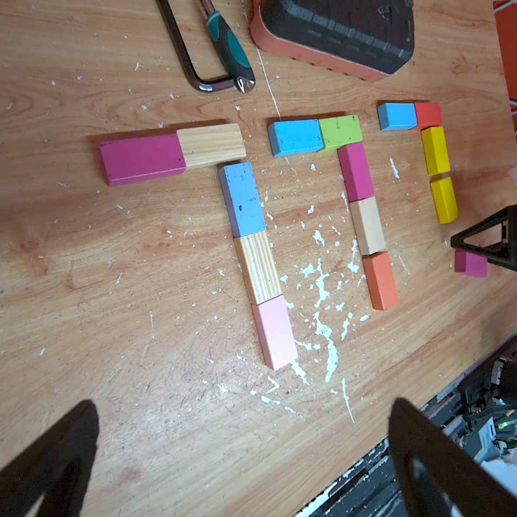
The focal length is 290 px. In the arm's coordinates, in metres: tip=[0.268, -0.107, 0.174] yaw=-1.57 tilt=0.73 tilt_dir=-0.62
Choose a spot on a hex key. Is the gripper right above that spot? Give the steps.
Hex key: at (183, 54)
Spot straight below the gripper: (154, 336)
Offset right in the picture ≈ 0.016 m
Offset up in the picture ≈ 0.227 m
Picture right, in the arm's axes = (cos(yaw), sin(yaw)) = (cos(-1.57), sin(-1.57)) = (0.001, -1.000)
Picture up, in the arm's axes = (-sin(yaw), cos(yaw)) = (1.000, 0.001)
Move = offset right × picture right + offset up × picture up = 0.016 × (0.001, -1.000) + 0.227 × (1.000, 0.001) = (0.227, -0.016) m
Target = tip + move = (0.268, -0.107) + (0.227, -0.016) = (0.495, -0.123) m
Distance to move = √(0.227² + (-0.016)²) = 0.228 m
Lined up (within 0.02 m)? 0.228 ≥ 0.02, so no
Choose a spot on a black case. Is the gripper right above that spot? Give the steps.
Black case: at (330, 31)
Spot straight below the gripper: (154, 336)
Offset right in the picture ≈ 0.145 m
Offset up in the picture ≈ 0.262 m
Picture right, in the arm's axes = (cos(yaw), sin(yaw)) = (cos(-1.57), sin(-1.57)) = (0.001, -1.000)
Picture up, in the arm's axes = (-sin(yaw), cos(yaw)) = (1.000, 0.001)
Move = offset right × picture right + offset up × picture up = 0.145 × (0.001, -1.000) + 0.262 × (1.000, 0.001) = (0.262, -0.145) m
Target = tip + move = (0.268, -0.107) + (0.262, -0.145) = (0.530, -0.252) m
Distance to move = √(0.262² + (-0.145)²) = 0.299 m
Lined up (within 0.02 m)? 0.299 ≥ 0.02, so no
